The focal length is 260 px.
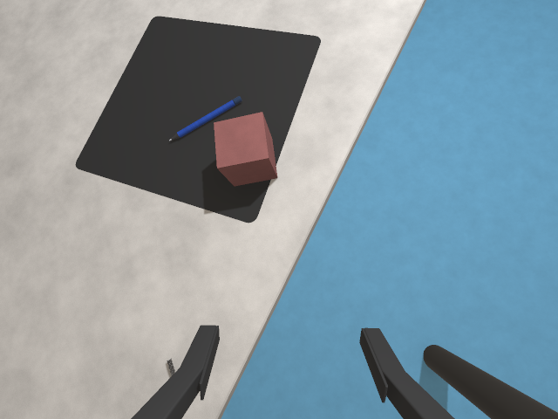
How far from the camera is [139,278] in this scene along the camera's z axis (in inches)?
12.88

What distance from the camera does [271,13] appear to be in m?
0.40

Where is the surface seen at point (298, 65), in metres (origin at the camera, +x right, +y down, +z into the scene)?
(0.027, -0.201, 0.370)

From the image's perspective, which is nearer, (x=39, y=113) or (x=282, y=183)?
(x=282, y=183)

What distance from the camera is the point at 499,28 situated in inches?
51.38

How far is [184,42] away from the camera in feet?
1.37

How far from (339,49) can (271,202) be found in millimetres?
236

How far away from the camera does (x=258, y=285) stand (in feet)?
0.99

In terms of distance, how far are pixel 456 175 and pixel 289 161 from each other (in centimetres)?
112.5

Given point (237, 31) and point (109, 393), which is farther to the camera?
point (237, 31)

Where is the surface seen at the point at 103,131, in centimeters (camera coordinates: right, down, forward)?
(-26.4, -11.7, 39.8)

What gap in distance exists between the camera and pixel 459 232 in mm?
1095

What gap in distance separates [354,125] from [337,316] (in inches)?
37.17

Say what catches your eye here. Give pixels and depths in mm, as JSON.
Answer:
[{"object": "cube", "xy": [245, 149], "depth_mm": 284}, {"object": "pen", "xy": [207, 118], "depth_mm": 364}]

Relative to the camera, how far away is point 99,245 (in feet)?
1.14

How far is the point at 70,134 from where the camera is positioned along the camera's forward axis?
407mm

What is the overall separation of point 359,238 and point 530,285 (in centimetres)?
64.5

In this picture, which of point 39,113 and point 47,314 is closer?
point 47,314
